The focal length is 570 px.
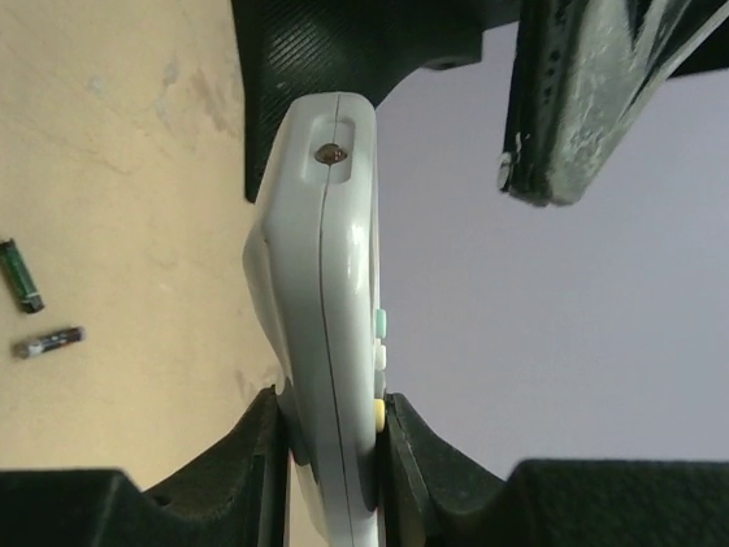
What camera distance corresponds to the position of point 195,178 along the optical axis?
47.8 centimetres

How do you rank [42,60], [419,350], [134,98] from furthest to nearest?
[419,350] → [134,98] → [42,60]

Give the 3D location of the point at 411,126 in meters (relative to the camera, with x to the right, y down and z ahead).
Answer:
(0.072, -0.231, 0.892)

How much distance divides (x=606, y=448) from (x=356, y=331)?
747 millimetres

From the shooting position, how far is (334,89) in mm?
154

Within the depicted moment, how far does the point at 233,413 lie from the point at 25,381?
0.219 m

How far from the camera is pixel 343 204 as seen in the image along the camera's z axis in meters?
0.080

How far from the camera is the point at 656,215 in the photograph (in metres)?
0.754

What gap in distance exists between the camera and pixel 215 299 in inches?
19.23

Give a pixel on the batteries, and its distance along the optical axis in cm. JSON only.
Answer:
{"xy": [18, 276], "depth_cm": 29.8}

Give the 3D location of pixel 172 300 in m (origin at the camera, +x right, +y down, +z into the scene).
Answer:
(-0.150, 0.021, 0.433)

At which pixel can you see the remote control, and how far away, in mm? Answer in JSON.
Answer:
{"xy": [321, 282], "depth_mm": 79}

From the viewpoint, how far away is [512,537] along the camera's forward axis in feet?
0.103

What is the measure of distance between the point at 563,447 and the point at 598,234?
288 millimetres

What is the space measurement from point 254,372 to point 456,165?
474 millimetres

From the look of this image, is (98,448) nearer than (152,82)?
Yes

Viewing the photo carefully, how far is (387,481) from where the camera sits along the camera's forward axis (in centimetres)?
7.3

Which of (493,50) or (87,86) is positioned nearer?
(87,86)

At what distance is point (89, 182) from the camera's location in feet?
1.190
